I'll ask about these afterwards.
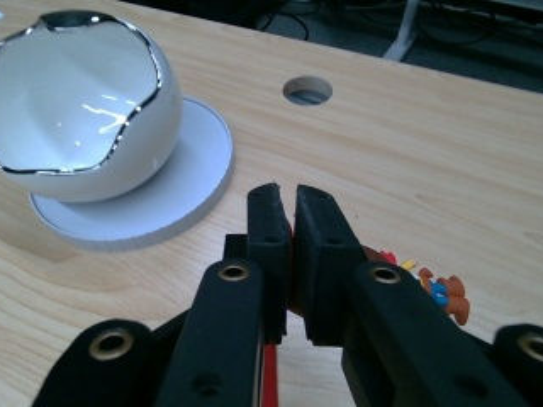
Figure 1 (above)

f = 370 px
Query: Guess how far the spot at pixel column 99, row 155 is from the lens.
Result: approximately 286 mm
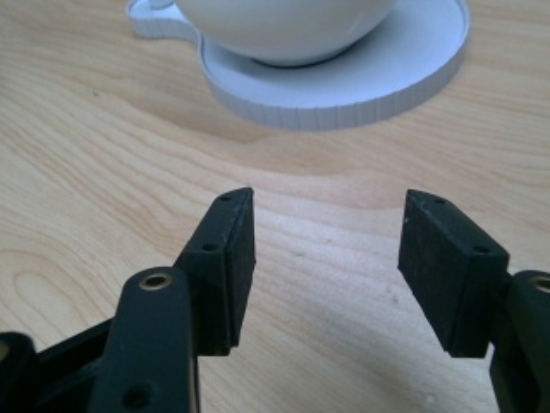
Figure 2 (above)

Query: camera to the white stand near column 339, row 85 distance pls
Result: approximately 195 mm
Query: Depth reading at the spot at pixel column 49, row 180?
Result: approximately 217 mm
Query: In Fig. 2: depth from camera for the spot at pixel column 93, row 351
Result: approximately 68 mm
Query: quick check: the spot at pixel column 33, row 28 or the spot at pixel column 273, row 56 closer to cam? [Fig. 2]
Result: the spot at pixel column 273, row 56
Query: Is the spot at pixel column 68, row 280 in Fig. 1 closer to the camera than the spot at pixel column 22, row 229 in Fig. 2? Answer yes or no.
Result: no
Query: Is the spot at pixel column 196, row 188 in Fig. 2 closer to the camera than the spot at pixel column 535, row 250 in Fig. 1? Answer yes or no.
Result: yes
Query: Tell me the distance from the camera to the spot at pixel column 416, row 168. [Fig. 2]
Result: approximately 171 mm
